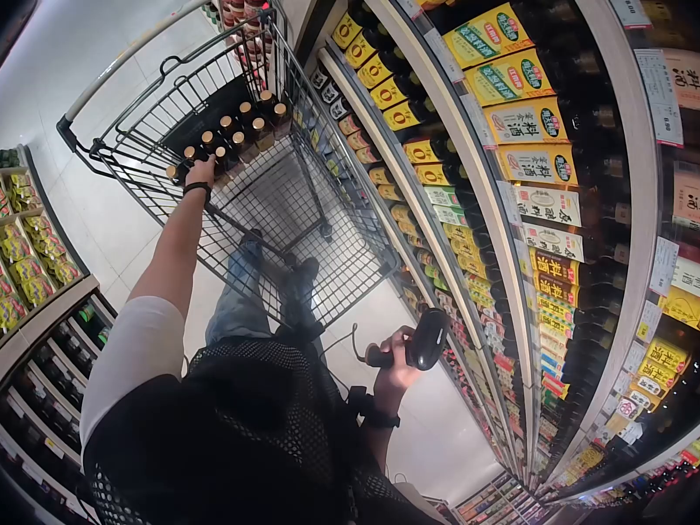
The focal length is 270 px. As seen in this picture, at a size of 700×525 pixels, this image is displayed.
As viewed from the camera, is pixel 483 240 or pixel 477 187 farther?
pixel 483 240

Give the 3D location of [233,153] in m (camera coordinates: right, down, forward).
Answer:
(-0.321, -0.300, 0.650)

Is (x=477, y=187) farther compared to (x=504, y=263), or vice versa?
(x=504, y=263)

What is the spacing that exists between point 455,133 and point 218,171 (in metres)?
0.612

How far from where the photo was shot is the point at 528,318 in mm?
569

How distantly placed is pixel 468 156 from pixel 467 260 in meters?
0.399

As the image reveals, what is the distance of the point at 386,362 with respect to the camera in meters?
0.484

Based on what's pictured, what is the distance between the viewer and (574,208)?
28.9cm

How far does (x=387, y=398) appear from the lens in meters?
0.404

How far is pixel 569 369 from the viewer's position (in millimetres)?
520

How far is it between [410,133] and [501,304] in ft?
1.847

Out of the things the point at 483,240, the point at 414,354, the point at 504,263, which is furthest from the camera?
the point at 483,240

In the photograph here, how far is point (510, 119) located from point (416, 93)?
23.2 centimetres

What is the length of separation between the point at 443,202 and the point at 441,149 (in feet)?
0.505

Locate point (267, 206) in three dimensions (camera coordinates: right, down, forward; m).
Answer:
(-0.286, -0.194, 0.891)

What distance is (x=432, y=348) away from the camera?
39.6cm

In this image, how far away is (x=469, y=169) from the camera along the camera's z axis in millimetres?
418

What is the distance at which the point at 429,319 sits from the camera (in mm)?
411

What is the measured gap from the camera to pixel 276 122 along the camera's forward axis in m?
0.670

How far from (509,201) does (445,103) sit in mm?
206

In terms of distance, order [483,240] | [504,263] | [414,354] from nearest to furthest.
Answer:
[414,354] → [504,263] → [483,240]

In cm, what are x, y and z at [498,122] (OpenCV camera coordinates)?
(22.4, -21.1, 32.2)
